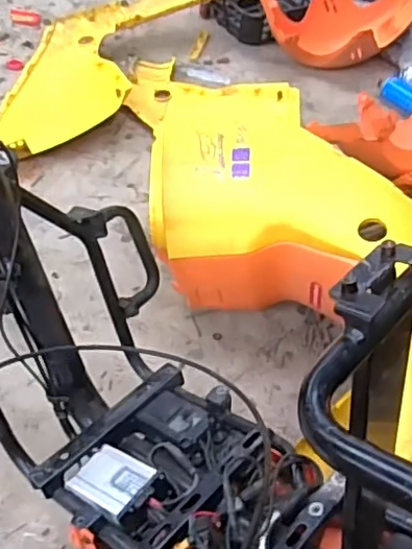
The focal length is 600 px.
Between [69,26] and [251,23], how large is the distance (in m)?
0.48

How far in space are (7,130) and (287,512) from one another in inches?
41.19

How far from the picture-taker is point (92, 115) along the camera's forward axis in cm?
133.9

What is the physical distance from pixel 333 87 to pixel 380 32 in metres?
0.22

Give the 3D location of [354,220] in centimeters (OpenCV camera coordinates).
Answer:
(21.5, -7.8, 86.5)

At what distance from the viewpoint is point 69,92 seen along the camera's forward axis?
138.2cm

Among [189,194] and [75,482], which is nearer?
[75,482]

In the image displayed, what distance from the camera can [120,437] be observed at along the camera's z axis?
0.77 m

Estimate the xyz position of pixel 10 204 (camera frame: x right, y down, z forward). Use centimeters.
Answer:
(-21.1, -7.6, 67.5)

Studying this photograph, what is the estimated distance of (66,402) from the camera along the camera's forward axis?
78.2 cm

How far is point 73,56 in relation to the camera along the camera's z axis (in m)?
1.47

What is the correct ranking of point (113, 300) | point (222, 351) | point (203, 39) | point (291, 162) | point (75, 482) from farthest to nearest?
point (203, 39)
point (222, 351)
point (291, 162)
point (113, 300)
point (75, 482)

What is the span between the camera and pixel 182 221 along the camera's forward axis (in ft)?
3.05

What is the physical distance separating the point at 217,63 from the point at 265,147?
77.4 cm

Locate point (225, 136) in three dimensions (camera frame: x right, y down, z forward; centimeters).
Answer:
(3.3, -22.2, 97.7)

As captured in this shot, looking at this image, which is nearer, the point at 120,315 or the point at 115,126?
the point at 120,315

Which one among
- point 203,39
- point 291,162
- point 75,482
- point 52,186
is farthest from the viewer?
point 203,39

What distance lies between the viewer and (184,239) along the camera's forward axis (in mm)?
927

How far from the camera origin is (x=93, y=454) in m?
0.76

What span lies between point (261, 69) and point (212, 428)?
1.15 metres

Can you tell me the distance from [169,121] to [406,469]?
869 mm

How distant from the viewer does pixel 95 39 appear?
153.7 centimetres

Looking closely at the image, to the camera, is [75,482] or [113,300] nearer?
[75,482]
